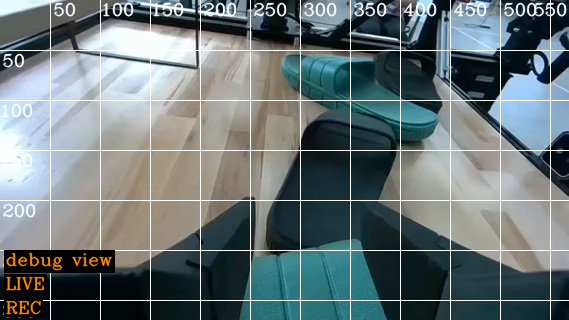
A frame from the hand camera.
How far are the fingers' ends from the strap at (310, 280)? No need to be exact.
6 cm
